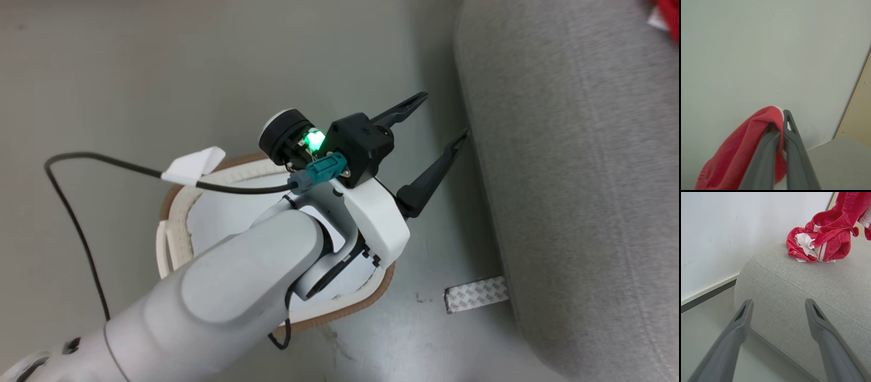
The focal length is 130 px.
> depth from camera for the point at 728,98
Answer in cm. Just the number.
44.3
> Is it the point at 681,59 or the point at 775,22 that's farther from the camera?
point at 775,22
> Please compare the point at 768,21 and the point at 723,24 and say which is nearer to the camera.
point at 723,24
> What's nearer the camera in this picture, the point at 702,126 or the point at 825,86?
point at 702,126
> How far off is the point at 681,59 from the point at 825,86, in cm? Just the number.
59.3
